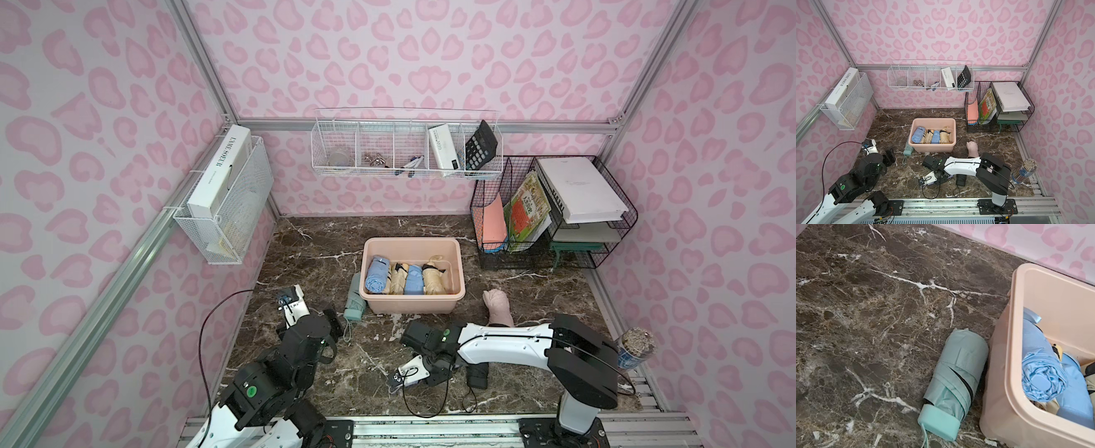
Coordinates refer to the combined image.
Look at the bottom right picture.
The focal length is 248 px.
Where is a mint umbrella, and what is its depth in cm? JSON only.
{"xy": [954, 379], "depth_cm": 34.5}
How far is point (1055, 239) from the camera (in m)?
0.586
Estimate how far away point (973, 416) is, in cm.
36.4
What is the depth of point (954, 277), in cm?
51.5
